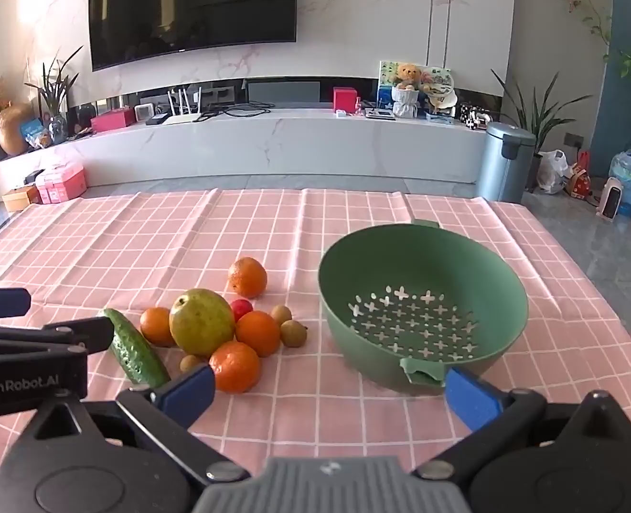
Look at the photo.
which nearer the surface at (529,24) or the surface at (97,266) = surface at (97,266)
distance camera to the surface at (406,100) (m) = 1.71
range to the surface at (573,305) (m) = 0.39
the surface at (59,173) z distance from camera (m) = 1.65
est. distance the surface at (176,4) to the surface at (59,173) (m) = 1.13
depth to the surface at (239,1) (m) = 1.46
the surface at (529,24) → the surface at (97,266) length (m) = 2.32
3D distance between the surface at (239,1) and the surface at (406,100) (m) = 1.02
